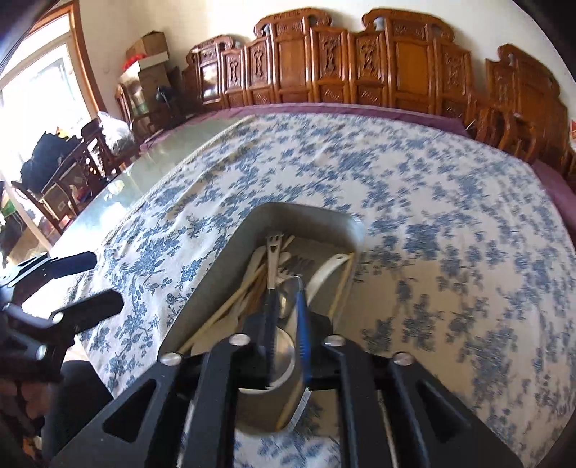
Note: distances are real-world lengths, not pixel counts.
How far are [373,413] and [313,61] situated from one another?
4.770 ft

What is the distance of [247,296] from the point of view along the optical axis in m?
0.22

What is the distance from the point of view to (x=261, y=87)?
1.21 m

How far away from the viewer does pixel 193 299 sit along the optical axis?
0.18m

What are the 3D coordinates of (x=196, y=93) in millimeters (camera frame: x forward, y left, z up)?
(1431, 751, 1245)

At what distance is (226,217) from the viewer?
0.33 metres

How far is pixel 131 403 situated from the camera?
0.136ft

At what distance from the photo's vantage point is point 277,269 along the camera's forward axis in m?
0.23

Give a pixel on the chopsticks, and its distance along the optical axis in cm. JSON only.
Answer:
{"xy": [230, 302], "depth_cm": 20.8}

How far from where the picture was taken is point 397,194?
30.2cm

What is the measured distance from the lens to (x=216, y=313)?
19.9cm

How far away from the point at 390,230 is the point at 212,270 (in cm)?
21.3

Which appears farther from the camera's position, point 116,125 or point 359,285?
point 116,125

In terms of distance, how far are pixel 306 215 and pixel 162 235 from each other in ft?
0.80

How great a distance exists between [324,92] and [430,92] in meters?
0.61

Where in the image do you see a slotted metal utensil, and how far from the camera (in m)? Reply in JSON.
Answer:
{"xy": [272, 259], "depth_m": 0.235}

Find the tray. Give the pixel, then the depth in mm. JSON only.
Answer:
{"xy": [230, 259], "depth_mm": 220}

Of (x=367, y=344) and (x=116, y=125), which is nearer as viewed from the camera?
(x=367, y=344)

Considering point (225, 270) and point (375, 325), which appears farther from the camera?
point (225, 270)

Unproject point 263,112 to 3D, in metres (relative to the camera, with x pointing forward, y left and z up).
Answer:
(1.117, 0.133, 0.755)
